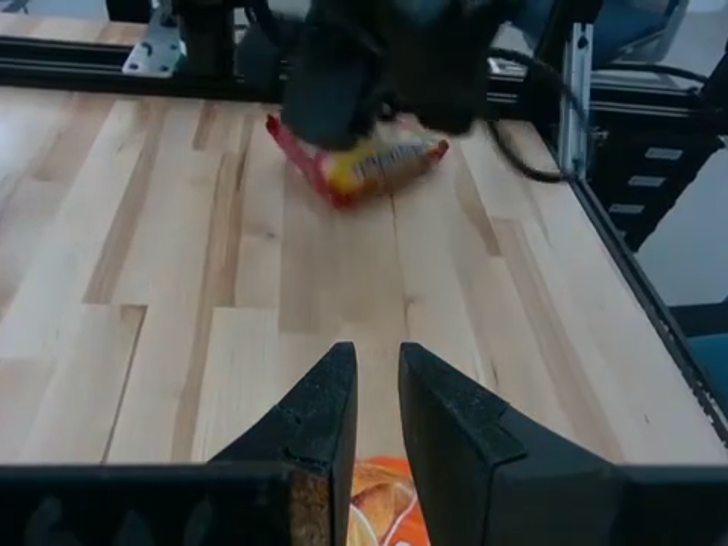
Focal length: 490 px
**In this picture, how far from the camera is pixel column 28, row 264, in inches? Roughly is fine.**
Roughly 13 inches from the viewpoint.

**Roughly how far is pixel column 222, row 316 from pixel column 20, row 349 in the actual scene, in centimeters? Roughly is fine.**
Approximately 12 centimeters.

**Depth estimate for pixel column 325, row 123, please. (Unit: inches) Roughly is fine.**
Looks like 12 inches.

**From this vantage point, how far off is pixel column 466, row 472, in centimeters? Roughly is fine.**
Its depth is about 7 centimeters.

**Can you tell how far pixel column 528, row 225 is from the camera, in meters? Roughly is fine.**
That's 0.44 meters.

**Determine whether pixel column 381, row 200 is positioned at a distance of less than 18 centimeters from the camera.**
no

